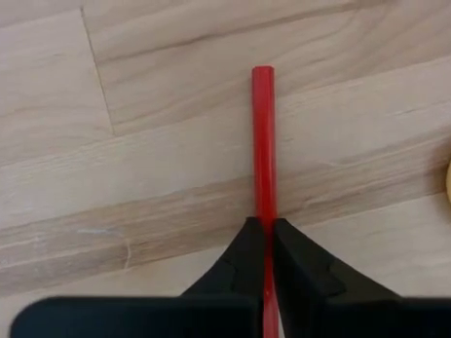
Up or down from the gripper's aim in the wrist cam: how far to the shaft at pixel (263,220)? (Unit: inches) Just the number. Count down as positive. -0.2
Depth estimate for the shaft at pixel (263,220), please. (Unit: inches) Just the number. 4.1
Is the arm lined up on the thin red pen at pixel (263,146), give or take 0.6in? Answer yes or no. No
